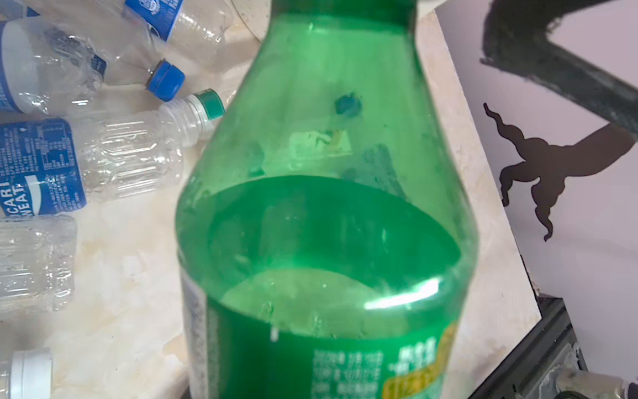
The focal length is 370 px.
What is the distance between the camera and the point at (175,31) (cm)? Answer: Maybe 32.4 cm.
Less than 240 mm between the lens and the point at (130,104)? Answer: No.
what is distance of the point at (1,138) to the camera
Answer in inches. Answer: I'd say 8.8 in.
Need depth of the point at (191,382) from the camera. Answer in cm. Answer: Roughly 7.0 cm.
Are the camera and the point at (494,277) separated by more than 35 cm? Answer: Yes.
